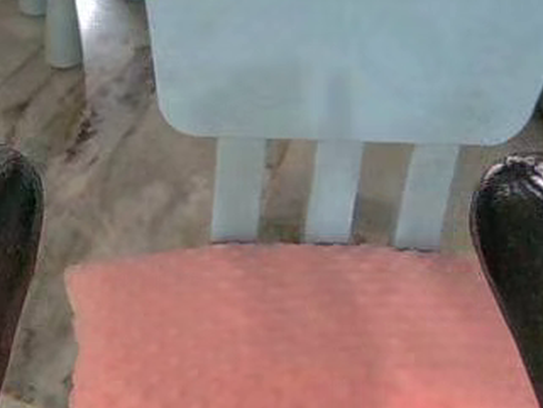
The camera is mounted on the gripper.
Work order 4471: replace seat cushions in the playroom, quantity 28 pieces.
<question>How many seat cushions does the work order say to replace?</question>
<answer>28 pieces</answer>
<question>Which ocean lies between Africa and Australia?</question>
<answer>The Indian Ocean lies between Africa and Australia.</answer>
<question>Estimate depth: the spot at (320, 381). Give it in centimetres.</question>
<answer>54.8 cm</answer>
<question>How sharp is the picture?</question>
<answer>The picture is rather soft and grainy, with little fine detail.</answer>
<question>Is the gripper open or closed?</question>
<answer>The gripper is open, with its two dark fingers wide apart at the left and right edges.</answer>
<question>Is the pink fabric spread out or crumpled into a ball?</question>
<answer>Spread out</answer>
